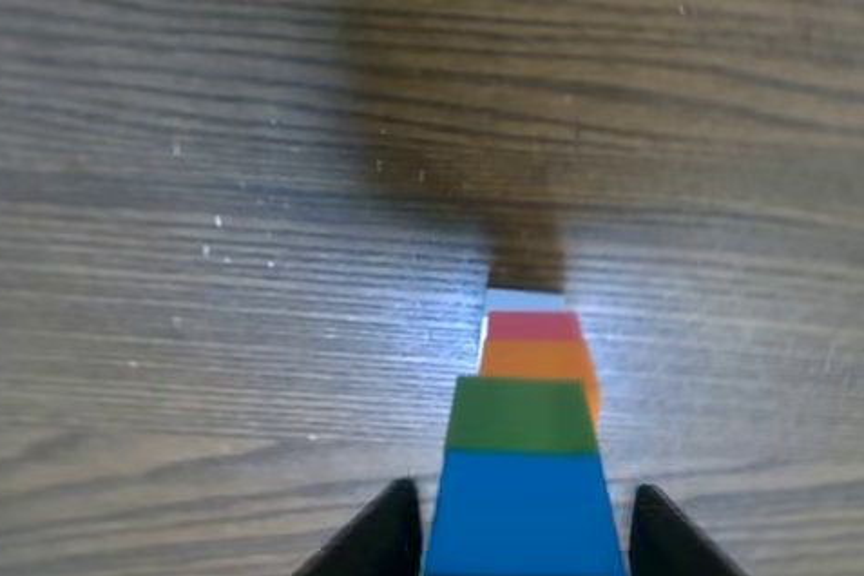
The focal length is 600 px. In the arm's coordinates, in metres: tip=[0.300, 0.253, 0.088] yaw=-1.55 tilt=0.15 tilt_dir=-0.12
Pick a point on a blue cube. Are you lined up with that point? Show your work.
Blue cube: pixel (524, 517)
Spot straight below the gripper: (522, 514)
Offset right in the picture: about 0.000 m
Offset up in the picture: about 0.011 m
Picture right, in the arm's axes = (cos(yaw), sin(yaw)) = (cos(-1.55), sin(-1.55)) = (0.021, -1.000)
Picture up, in the arm's axes = (-sin(yaw), cos(yaw)) = (1.000, 0.021)
Move = offset right * picture right + offset up * picture up = 0.000 * (0.021, -1.000) + 0.011 * (1.000, 0.021) = (0.011, 0.000) m
Target = tip + move = (0.300, 0.253) + (0.011, 0.000) = (0.311, 0.253) m
Distance to move = sqrt(0.011^2 + 0.000^2) = 0.011 m
Lined up (within 0.02 m)? 0.011 < 0.02, so yes
